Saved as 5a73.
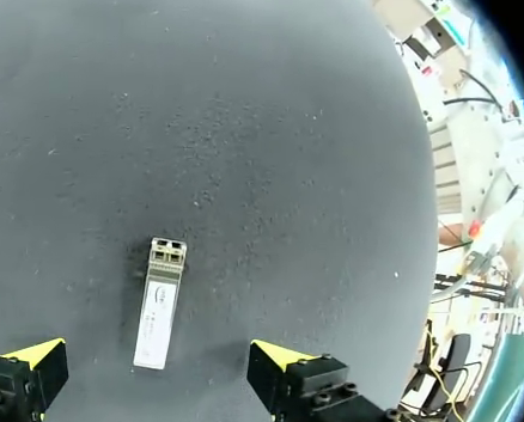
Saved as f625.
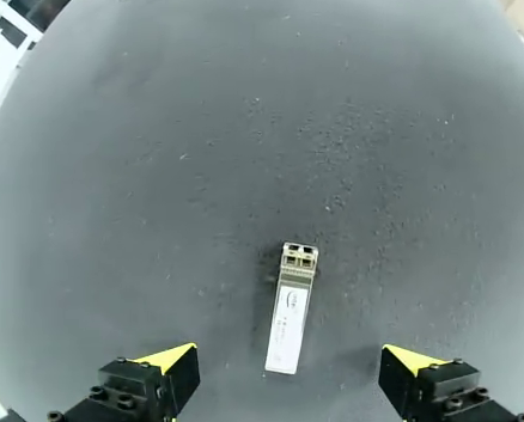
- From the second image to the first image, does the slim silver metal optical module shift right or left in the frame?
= left
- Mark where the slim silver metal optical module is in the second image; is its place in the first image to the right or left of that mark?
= left
